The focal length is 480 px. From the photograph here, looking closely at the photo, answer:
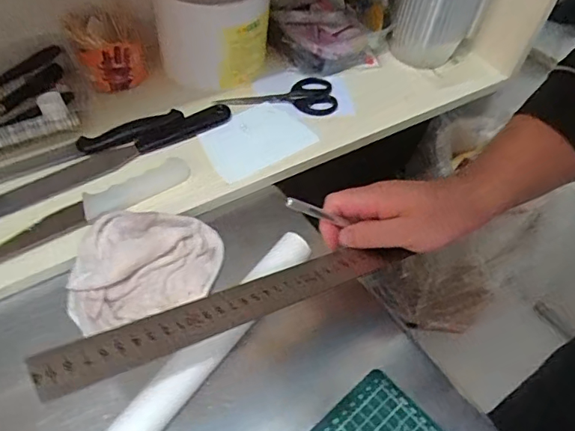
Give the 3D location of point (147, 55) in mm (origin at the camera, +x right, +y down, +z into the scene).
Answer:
(-174, -197, 587)

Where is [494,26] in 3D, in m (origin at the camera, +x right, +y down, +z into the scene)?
(0.267, -0.245, 0.648)

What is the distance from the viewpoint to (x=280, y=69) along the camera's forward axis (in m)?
0.66

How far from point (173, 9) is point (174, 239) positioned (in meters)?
0.26

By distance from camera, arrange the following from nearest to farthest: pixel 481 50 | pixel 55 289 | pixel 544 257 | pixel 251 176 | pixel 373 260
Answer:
pixel 373 260, pixel 55 289, pixel 251 176, pixel 481 50, pixel 544 257

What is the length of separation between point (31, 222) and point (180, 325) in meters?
0.25

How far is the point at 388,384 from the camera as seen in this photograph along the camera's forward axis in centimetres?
41.0

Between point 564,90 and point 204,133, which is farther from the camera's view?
point 204,133

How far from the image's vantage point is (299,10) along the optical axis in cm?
68.8

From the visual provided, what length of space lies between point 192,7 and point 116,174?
0.20 m

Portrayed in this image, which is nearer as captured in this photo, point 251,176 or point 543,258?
point 251,176

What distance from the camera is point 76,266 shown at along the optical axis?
0.43m

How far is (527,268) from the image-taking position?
3.482 ft

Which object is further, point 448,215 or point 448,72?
point 448,72

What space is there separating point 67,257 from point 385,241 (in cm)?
29.3

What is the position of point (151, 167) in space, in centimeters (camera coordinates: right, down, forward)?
(-14.9, -5.2, 51.9)

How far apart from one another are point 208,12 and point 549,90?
352 mm

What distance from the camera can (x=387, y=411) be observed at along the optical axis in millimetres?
397

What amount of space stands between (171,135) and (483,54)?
42.8 centimetres

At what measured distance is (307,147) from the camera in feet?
1.86

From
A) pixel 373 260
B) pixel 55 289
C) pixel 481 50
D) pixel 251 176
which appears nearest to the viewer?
pixel 373 260

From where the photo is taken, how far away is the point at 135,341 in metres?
0.28
